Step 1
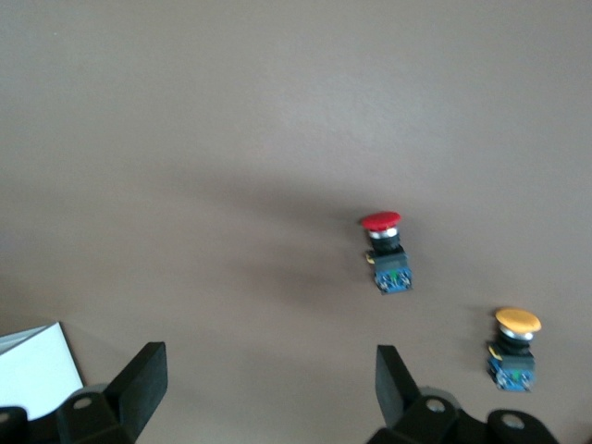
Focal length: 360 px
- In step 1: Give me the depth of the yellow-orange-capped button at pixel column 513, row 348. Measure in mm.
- ~362 millimetres.
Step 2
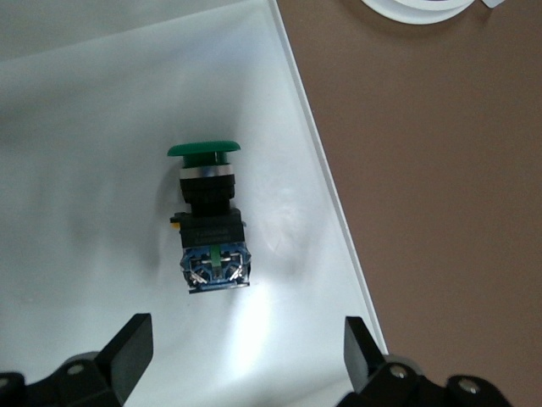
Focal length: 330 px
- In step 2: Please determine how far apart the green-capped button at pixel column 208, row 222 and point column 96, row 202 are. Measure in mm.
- ~77 millimetres.
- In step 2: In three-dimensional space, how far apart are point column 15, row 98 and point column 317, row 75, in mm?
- ~210 millimetres.
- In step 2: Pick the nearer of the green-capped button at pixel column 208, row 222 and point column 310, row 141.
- The green-capped button at pixel column 208, row 222.
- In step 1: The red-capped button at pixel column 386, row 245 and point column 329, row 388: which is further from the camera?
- Point column 329, row 388.
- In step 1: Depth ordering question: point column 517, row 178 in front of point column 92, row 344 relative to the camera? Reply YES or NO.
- YES.
